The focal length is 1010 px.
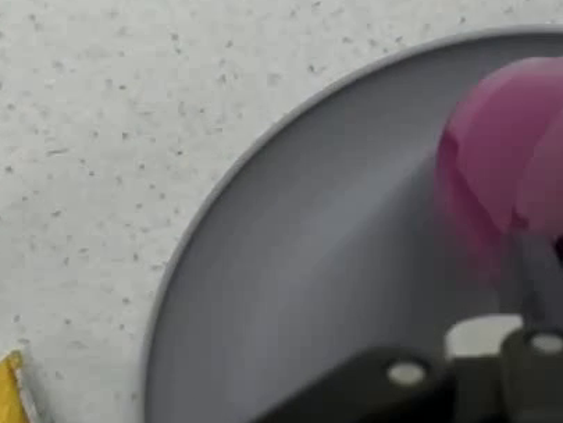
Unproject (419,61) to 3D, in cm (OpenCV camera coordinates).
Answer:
(4.4, -4.7, 31.8)

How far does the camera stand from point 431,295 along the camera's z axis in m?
0.348

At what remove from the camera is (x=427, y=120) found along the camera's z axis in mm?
328

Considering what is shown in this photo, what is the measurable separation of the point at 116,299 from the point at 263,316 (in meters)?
0.050

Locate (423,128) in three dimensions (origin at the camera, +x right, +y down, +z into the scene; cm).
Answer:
(4.7, -2.7, 32.9)

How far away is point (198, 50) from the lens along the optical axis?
331 mm

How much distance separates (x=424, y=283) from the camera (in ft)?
1.137

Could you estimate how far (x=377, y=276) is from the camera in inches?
13.61

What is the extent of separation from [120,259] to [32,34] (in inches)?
3.11

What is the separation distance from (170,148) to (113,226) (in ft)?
0.108

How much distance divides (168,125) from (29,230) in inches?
2.30

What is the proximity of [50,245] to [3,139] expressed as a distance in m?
0.038

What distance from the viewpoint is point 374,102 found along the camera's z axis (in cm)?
32.4

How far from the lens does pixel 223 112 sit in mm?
336

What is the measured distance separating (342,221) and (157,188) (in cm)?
6.2

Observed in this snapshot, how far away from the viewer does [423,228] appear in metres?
0.341

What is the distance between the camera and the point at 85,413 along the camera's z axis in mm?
364

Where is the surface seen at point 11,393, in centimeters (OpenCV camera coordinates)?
(-8.8, 6.0, 34.5)
